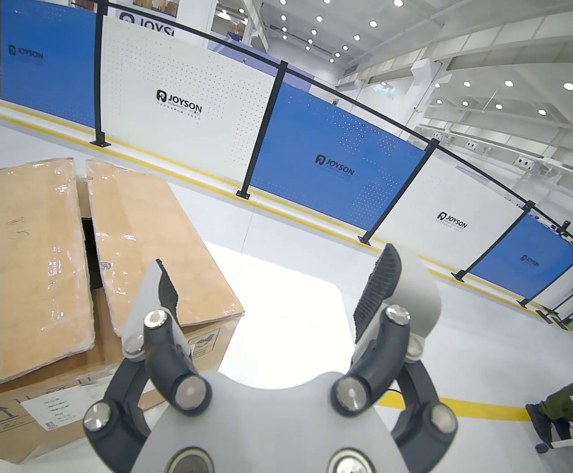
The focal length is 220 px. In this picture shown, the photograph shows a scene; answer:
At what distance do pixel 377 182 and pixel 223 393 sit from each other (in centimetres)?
229.0

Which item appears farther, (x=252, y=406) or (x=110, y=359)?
(x=110, y=359)

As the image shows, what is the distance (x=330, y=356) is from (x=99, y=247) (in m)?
0.402

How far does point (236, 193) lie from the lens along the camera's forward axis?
2129 millimetres

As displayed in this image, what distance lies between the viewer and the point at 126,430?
6.0cm

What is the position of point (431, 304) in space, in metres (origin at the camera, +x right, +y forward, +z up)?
(0.056, 0.081, -0.026)

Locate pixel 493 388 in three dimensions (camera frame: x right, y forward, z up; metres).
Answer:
(1.433, 1.347, -1.030)

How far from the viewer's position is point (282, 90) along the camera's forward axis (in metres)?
1.711

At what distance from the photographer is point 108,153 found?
1911 mm

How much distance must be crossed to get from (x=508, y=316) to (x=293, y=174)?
2.768 metres

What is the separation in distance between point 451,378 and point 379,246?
1.302 metres

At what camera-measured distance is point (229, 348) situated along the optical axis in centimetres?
36.0

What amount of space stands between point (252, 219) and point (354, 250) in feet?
3.328

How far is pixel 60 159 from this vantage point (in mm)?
316

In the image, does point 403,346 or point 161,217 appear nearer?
point 403,346

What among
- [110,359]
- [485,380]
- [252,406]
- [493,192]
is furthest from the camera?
[493,192]

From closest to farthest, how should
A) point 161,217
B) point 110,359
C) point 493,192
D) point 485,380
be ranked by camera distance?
1. point 110,359
2. point 161,217
3. point 485,380
4. point 493,192

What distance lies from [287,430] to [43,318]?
20.7 cm

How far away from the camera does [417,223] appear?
2293 mm

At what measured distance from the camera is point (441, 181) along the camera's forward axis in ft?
6.710

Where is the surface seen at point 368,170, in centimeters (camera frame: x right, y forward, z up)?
(80.8, 202.6, 59.0)

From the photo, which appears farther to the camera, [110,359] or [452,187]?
[452,187]

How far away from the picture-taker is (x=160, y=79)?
1701mm
